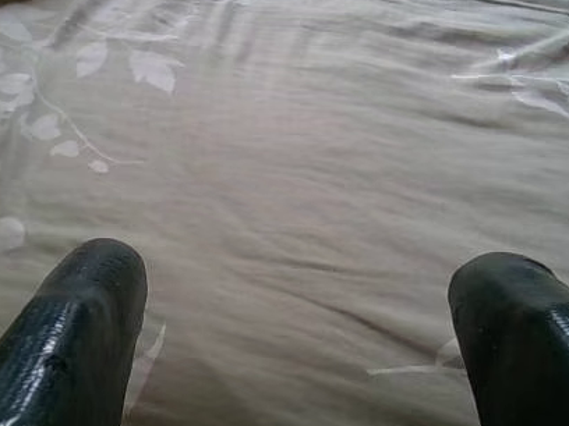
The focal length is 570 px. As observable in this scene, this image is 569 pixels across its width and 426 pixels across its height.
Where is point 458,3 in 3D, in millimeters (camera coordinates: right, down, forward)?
(133, -161, 449)

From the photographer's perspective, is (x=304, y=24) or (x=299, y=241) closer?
(x=299, y=241)

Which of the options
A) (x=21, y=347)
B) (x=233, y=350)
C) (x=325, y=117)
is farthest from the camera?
(x=325, y=117)

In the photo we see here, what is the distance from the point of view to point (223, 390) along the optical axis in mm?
256

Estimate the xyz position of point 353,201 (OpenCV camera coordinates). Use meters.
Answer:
(0.038, -0.006, 0.319)

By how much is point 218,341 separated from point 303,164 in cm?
12.0

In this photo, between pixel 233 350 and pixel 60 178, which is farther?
pixel 60 178

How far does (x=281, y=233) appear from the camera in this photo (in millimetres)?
302

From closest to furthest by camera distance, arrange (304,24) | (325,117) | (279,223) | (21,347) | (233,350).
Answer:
1. (21,347)
2. (233,350)
3. (279,223)
4. (325,117)
5. (304,24)

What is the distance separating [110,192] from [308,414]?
157 millimetres

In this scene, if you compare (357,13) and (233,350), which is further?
(357,13)

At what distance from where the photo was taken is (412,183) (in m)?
0.332

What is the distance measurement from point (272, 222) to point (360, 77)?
0.137 metres

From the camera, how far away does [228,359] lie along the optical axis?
0.856 ft

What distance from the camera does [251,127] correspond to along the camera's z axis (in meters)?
0.347

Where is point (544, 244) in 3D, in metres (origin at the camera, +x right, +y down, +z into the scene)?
(0.141, 0.017, 0.312)

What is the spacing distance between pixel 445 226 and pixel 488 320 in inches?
9.18

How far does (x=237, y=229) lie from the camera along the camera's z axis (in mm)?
301

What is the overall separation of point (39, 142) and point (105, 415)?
0.929 feet

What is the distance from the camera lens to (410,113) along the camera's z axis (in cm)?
36.8

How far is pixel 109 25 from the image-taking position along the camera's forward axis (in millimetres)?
391

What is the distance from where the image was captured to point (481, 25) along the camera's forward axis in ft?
1.424
